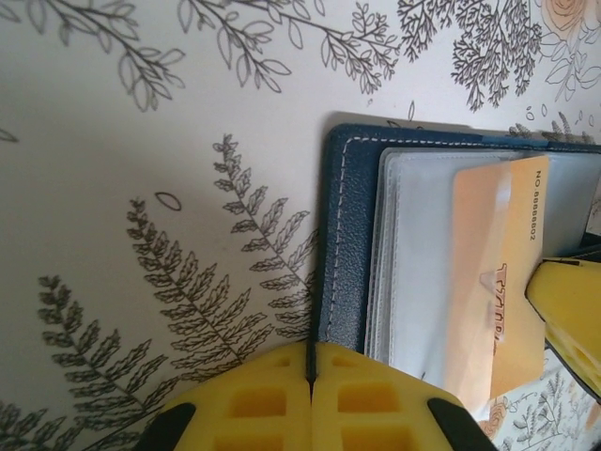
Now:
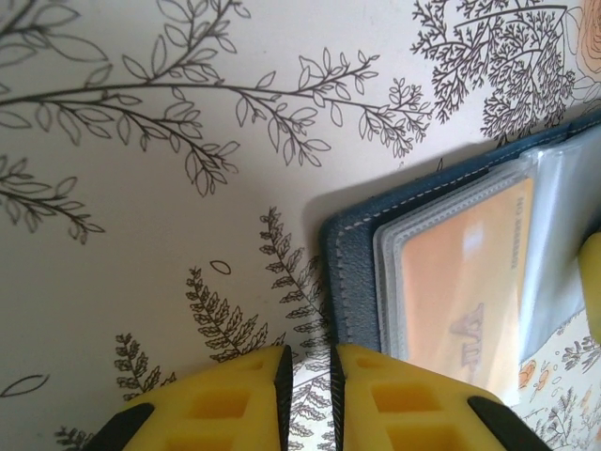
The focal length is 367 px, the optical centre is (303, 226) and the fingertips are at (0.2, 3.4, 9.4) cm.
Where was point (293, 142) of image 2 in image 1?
[247, 59]
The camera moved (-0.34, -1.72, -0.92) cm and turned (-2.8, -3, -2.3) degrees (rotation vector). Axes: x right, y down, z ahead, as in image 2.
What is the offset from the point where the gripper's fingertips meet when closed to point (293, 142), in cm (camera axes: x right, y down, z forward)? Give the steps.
In image 1: (247, 59)
Lens distortion: small
Corrected for the turn = (247, 59) rotated by (2.8, 3, 2.3) degrees = (273, 36)
Disparity in y = 36 − 142 = -106 px
Pixels from centre = 36 − 226 = -190 px
Depth = (focal length × move down − pixels from centre × move ahead) / disparity = (367 × (-1.72) − (-190) × (-0.92)) / (-106) = (-631.24 − 174.8) / (-106) = -806.04 / (-106) = 7.6 cm
Right of the camera = (x − centre x) × depth / focal length = (293 − 303) × 7.6 / 367 = -0.2 cm
Down from the camera = (y − centre y) × depth / focal length = (142 − 226) × 7.6 / 367 = -1.7 cm
Offset = (right, down, depth) − fingertips = (-0.2, -1.7, 7.6) − (0.2, 3.4, 9.4) = (-0.4, -5.1, -1.8) cm
Between the fingers? no
